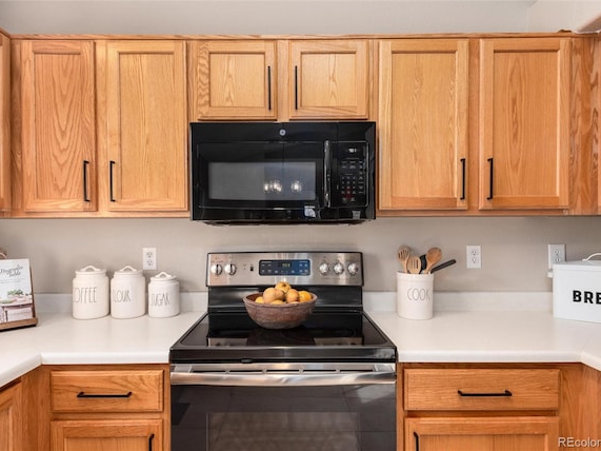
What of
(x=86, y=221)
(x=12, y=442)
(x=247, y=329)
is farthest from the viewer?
(x=86, y=221)

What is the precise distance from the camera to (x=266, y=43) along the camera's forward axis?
168 cm

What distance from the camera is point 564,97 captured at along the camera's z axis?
1693mm

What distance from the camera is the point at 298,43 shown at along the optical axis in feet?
5.52

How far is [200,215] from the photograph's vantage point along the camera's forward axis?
162 cm

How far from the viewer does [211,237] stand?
2.01 meters

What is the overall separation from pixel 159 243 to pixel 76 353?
76 centimetres

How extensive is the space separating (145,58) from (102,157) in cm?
46

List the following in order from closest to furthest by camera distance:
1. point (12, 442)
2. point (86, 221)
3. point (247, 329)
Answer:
1. point (12, 442)
2. point (247, 329)
3. point (86, 221)

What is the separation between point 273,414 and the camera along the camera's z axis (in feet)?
4.40

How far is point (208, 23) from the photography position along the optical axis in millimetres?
1987

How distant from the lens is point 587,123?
1.70 m

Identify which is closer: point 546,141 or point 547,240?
point 546,141

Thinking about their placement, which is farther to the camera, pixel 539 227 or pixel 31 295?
pixel 539 227

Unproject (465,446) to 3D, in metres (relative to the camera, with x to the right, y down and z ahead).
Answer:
(0.56, 0.75, 1.36)

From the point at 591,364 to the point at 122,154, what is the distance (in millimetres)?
1892

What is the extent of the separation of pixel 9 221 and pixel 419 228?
6.76 feet

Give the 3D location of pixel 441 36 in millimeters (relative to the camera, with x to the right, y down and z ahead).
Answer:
(594, -797, 1692)

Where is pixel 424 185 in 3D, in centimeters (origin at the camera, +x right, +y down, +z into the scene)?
(52, -17, 169)

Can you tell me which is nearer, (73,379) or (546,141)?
(73,379)

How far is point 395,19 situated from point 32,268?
87.6 inches

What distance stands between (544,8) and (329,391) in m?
1.97

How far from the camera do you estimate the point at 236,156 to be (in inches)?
64.0
